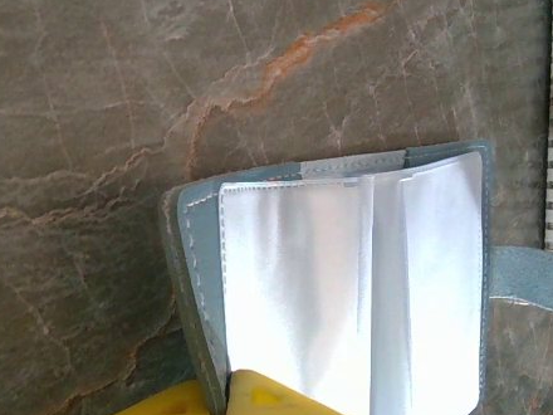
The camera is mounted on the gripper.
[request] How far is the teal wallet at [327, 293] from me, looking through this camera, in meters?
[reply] 0.125
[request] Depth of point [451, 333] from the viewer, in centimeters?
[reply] 17.5
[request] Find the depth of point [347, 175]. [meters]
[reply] 0.133
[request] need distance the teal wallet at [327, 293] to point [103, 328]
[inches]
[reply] 2.3
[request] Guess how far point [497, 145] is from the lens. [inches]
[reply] 8.3
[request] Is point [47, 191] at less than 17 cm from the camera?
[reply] Yes
